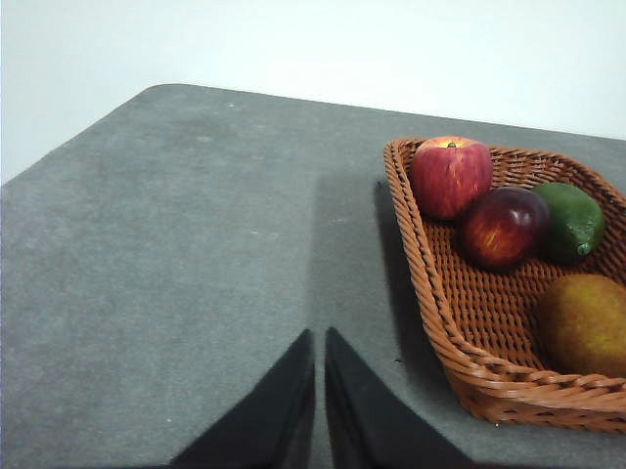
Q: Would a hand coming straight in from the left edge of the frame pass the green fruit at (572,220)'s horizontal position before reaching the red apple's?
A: no
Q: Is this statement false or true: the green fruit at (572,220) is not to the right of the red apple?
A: false
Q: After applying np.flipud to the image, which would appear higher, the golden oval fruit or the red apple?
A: the golden oval fruit
